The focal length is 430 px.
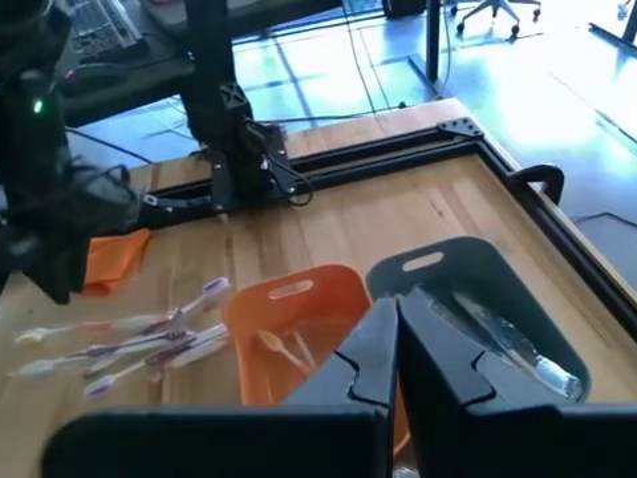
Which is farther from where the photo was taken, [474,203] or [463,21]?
[463,21]

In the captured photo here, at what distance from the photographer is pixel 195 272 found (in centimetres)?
59.5

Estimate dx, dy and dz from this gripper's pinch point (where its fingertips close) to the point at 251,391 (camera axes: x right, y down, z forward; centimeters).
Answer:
(-8.6, 13.2, 32.6)

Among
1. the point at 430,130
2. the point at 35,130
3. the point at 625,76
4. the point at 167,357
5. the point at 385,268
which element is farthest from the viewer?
the point at 625,76

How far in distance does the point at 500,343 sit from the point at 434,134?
428 millimetres

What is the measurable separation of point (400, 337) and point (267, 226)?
564 millimetres

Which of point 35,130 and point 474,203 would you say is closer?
point 35,130

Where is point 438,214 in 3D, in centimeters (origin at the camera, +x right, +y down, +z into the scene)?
(17.2, -3.5, 60.0)

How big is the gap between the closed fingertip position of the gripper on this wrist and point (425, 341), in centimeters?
3.1

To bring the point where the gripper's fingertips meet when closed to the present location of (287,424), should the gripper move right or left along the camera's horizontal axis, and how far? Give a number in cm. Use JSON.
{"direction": "left", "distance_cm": 2.4}

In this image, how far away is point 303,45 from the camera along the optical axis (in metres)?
3.290

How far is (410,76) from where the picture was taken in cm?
271.9

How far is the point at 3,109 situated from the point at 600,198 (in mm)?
2007

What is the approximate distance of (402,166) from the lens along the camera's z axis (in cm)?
68.3

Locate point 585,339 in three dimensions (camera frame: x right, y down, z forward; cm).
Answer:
(28.5, 10.7, 43.1)

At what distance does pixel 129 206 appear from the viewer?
0.425 metres

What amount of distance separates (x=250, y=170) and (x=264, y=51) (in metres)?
2.995

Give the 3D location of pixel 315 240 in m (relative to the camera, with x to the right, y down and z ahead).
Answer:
(-0.003, 0.003, 0.603)

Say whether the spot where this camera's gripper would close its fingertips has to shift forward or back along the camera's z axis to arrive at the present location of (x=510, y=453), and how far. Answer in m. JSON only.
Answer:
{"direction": "back", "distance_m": 0.064}

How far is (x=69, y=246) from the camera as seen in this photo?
0.427 metres

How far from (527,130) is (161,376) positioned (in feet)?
7.278

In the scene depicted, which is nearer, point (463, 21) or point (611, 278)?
point (611, 278)

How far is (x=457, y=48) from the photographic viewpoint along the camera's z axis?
297.9 centimetres

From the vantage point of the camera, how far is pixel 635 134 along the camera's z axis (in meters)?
2.005

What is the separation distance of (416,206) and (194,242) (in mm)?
326

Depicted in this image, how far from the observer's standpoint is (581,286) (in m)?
0.477

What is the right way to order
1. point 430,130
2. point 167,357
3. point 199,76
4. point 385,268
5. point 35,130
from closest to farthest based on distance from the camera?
point 35,130 < point 385,268 < point 167,357 < point 199,76 < point 430,130
